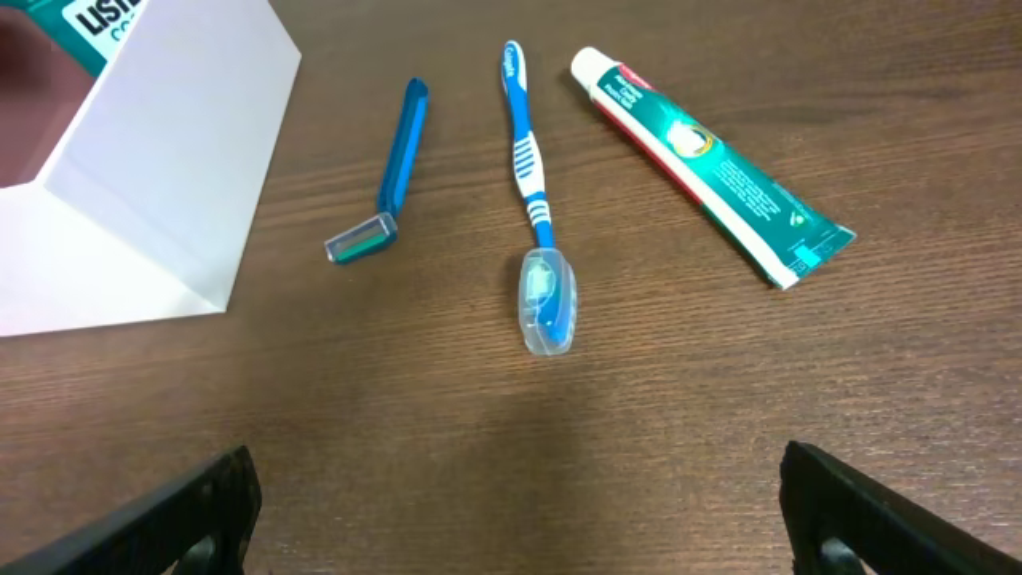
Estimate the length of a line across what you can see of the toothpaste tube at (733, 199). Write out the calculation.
Real size: about 12.5 cm
Edges: (588, 93), (821, 263)
Apparent size = sqrt((821 - 588)^2 + (263 - 93)^2) = 288 px
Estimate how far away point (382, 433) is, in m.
0.20
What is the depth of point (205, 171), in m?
0.24
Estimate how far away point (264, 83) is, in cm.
29.4
